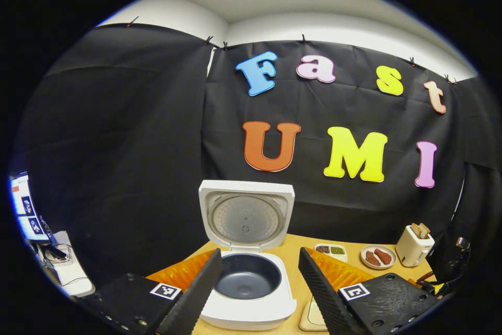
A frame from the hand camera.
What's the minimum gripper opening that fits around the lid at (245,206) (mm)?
239 mm
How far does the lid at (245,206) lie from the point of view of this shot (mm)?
420 mm
